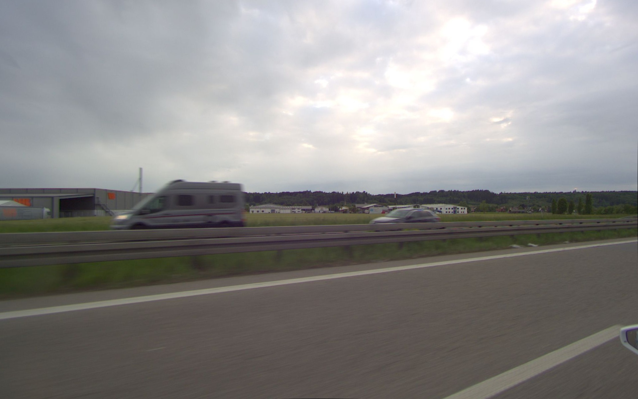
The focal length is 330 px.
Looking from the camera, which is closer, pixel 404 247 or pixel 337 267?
pixel 337 267

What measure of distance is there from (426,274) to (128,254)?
583 cm

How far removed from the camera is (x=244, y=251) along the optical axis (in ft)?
23.2

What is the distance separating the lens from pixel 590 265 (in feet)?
26.7

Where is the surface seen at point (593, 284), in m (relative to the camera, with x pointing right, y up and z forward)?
(5.13, -1.50, 6.17)

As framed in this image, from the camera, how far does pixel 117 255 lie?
19.3 feet

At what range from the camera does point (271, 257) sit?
7.68 m

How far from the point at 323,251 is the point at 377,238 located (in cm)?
172

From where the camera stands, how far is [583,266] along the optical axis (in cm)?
806

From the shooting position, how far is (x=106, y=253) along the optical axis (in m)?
5.85

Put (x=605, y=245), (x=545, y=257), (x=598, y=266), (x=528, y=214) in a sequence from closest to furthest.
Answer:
(x=598, y=266) → (x=545, y=257) → (x=605, y=245) → (x=528, y=214)

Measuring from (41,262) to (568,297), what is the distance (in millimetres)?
8644

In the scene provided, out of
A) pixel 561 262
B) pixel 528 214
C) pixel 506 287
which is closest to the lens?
pixel 506 287

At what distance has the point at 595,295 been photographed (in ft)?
18.0

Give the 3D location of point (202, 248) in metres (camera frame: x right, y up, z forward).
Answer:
(-2.42, -0.92, 6.67)

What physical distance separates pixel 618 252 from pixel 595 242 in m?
3.34

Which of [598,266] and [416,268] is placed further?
[598,266]

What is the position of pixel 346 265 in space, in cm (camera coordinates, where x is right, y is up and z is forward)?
(59, -145, 774)

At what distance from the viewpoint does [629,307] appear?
4.80 meters

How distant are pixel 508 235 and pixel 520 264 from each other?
15.8ft

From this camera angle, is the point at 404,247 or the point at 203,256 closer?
the point at 203,256

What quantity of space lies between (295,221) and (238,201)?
1006 centimetres

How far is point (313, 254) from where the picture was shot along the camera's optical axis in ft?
27.2
